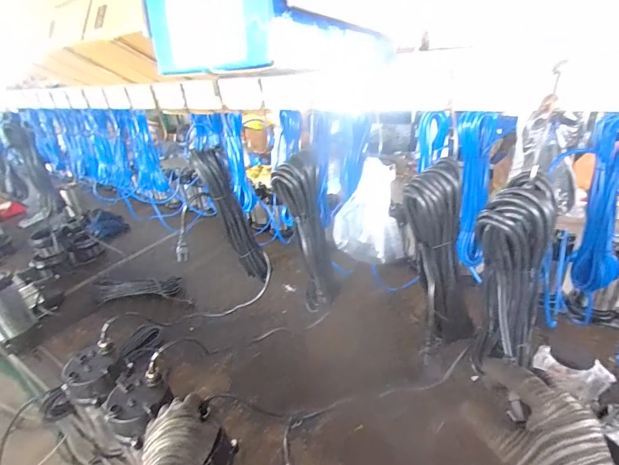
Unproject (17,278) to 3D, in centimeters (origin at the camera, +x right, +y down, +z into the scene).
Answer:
(-111.4, 17.6, 134.1)

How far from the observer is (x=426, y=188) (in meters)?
0.454

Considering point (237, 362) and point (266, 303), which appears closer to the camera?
point (237, 362)

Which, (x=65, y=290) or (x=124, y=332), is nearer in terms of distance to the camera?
(x=124, y=332)

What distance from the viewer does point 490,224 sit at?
1.373 ft

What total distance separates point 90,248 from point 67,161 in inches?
29.90

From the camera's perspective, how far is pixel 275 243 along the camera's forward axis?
5.067 ft

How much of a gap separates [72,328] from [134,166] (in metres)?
0.780

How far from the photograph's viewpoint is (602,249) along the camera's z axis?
69.9cm

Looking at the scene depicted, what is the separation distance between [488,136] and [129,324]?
3.725 ft

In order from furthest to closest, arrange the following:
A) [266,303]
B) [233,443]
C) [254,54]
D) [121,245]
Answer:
[121,245]
[266,303]
[233,443]
[254,54]

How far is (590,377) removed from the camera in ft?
2.530

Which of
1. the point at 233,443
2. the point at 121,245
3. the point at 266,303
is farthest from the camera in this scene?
the point at 121,245

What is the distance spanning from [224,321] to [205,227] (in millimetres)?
530

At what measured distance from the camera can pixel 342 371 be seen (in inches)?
36.49

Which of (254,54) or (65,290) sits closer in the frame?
(254,54)

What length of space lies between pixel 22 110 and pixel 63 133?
0.923 feet

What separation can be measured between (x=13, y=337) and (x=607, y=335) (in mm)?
1786

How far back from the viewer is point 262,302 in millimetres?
1246

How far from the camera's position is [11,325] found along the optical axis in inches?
42.94

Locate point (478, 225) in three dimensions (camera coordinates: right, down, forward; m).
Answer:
(0.203, -0.008, 0.423)

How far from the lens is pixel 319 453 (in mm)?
811

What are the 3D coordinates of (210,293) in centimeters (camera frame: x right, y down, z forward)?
(-39.6, 24.4, 140.6)
